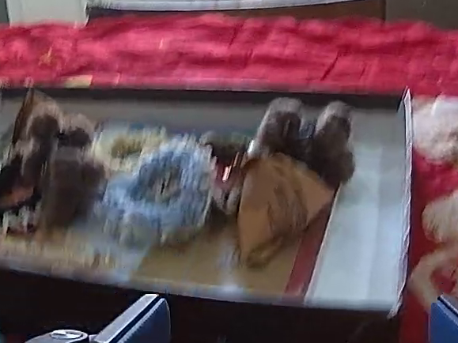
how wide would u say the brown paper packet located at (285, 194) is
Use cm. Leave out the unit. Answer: 4.6
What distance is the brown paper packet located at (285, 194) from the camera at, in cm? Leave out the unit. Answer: 27.0
